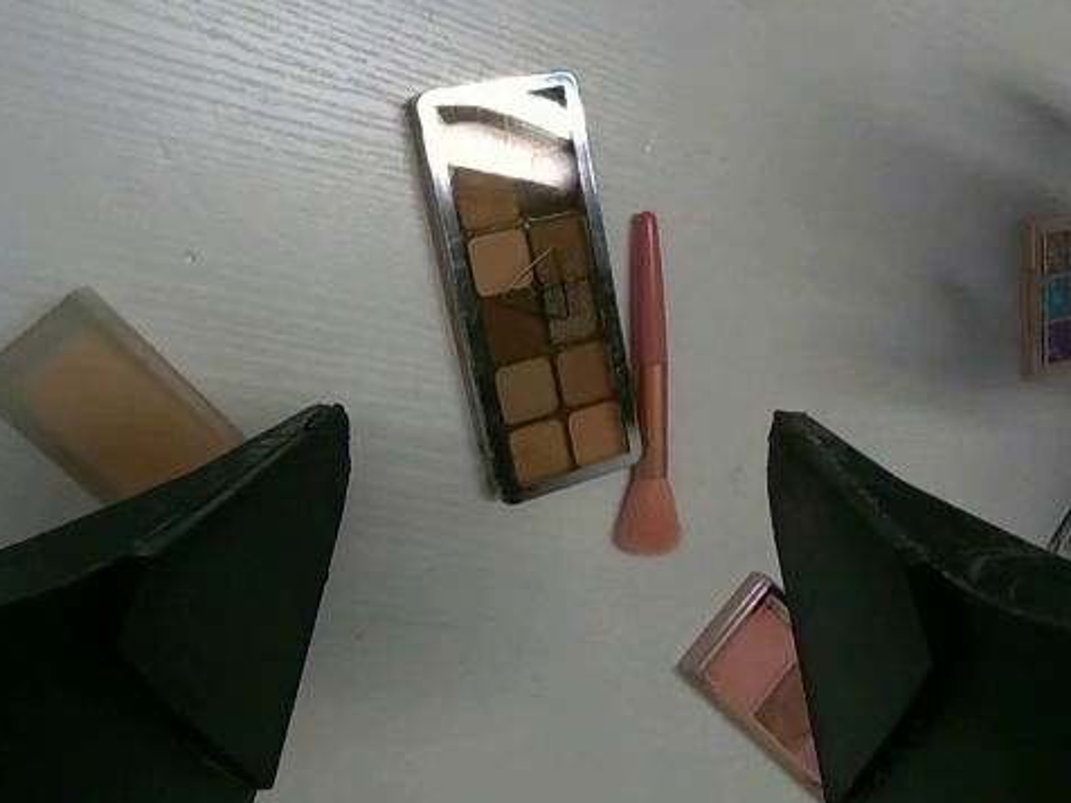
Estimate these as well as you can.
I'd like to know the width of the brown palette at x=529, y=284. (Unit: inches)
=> 2.0 in
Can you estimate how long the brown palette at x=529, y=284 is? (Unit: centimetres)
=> 12.9 cm
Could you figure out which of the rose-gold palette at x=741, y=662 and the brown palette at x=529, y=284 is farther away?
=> the rose-gold palette
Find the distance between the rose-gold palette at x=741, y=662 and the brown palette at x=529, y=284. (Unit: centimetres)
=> 16.5 cm
